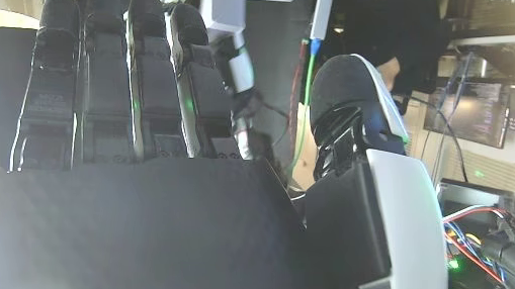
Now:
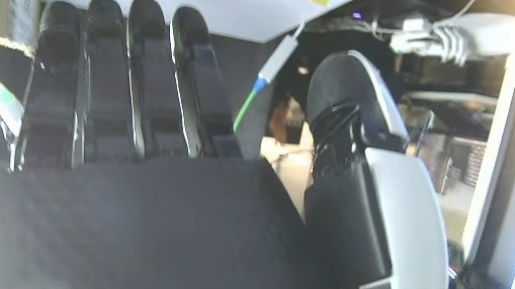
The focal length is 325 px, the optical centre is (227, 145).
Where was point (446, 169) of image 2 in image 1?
[503, 121]
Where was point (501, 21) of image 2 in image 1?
out of view
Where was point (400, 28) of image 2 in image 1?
out of view
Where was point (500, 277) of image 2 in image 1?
out of view
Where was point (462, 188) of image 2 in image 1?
out of view
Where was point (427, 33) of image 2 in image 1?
out of view
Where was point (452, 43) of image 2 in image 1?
out of view
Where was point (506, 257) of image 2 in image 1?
out of view
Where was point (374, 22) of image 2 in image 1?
out of view
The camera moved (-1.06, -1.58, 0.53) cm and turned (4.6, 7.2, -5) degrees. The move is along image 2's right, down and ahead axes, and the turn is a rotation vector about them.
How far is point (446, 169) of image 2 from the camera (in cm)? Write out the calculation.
In image 1: (503, 121)
Lens distortion: too large to triangulate
Estimated depth: about 230.6 cm
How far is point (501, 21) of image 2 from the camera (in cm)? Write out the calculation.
In image 1: out of view, so can't triangulate
Estimated depth: about 86.3 cm
